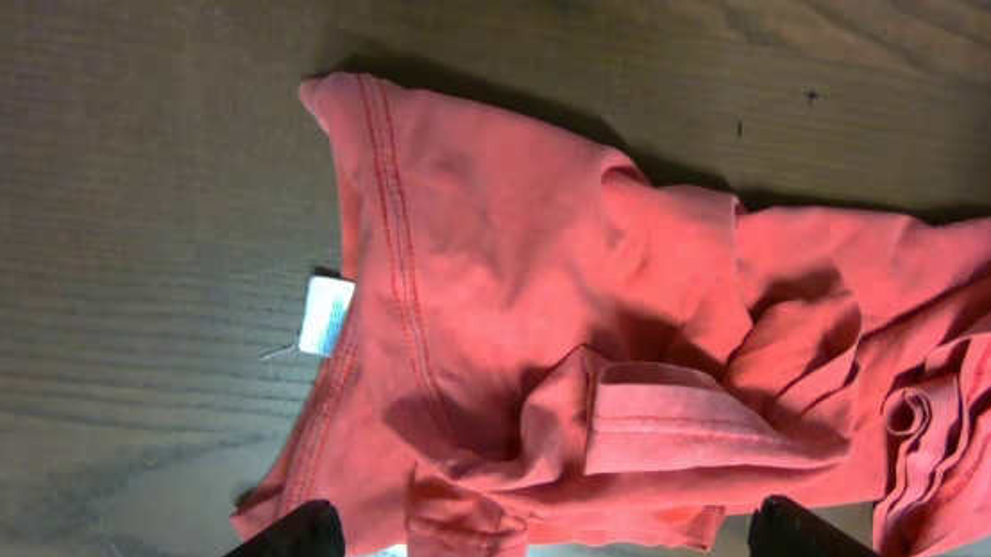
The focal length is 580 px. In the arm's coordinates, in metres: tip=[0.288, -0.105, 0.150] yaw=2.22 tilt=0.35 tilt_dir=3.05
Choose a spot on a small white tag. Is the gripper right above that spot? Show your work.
Small white tag: pixel (331, 292)
Going straight down, the gripper lands at: (459, 339)
Offset right in the picture ≈ -0.050 m
Offset up in the picture ≈ 0.017 m
Picture right, in the arm's axes = (cos(yaw), sin(yaw)) = (cos(2.22), sin(2.22)) = (-0.605, 0.797)
Picture up, in the arm's axes = (-sin(yaw), cos(yaw)) = (-0.797, -0.605)
Move = offset right × picture right + offset up × picture up = -0.050 × (-0.605, 0.797) + 0.017 × (-0.797, -0.605) = (0.017, -0.050) m
Target = tip + move = (0.288, -0.105) + (0.017, -0.050) = (0.305, -0.155) m
Distance to move = √(0.017² + (-0.050)²) = 0.053 m
Lined up (within 0.02 m)? 0.053 ≥ 0.02, so no
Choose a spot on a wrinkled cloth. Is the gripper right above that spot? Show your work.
Wrinkled cloth: pixel (598, 405)
Going straight down, the gripper lands at: (459, 339)
Offset right in the picture ≈ 0.049 m
Offset up in the picture ≈ -0.022 m
Picture right, in the arm's axes = (cos(yaw), sin(yaw)) = (cos(2.22), sin(2.22)) = (-0.605, 0.797)
Picture up, in the arm's axes = (-sin(yaw), cos(yaw)) = (-0.797, -0.605)
Move = offset right × picture right + offset up × picture up = 0.049 × (-0.605, 0.797) + (-0.022) × (-0.797, -0.605) = (-0.012, 0.052) m
Target = tip + move = (0.288, -0.105) + (-0.012, 0.052) = (0.276, -0.053) m
Distance to move = √((-0.012)² + 0.052²) = 0.053 m
Lined up (within 0.02 m)? 0.053 ≥ 0.02, so no
